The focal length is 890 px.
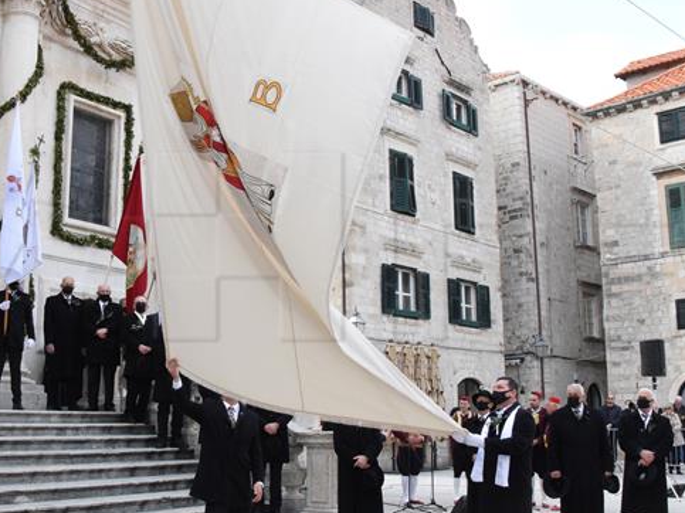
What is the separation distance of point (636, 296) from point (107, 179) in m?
20.3

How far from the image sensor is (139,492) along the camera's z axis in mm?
9739

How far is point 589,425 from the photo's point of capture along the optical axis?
34.3 feet

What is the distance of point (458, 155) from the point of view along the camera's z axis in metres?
28.9

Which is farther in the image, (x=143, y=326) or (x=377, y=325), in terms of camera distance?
(x=377, y=325)

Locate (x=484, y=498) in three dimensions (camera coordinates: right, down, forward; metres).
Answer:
(1.19, 2.04, 7.61)

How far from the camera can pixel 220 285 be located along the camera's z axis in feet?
14.2

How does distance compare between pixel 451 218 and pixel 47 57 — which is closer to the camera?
pixel 47 57

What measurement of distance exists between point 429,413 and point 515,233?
2876 centimetres

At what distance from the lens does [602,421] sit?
10485mm

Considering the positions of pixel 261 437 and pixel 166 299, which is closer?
pixel 166 299

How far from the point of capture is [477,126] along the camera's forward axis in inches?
1190

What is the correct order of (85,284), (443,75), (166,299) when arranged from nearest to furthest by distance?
(166,299), (85,284), (443,75)

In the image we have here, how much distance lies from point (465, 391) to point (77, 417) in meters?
17.9

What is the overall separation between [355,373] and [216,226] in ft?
3.33

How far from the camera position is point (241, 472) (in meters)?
7.61

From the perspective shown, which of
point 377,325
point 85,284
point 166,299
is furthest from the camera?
point 377,325

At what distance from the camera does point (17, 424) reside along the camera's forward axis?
34.8 ft

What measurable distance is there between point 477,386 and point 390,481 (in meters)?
8.39

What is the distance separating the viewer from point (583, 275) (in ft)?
113

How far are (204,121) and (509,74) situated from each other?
30054mm

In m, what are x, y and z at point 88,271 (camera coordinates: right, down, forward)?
(-4.36, 0.26, 14.95)

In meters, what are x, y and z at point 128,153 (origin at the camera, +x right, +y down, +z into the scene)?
(-3.92, -1.89, 15.97)
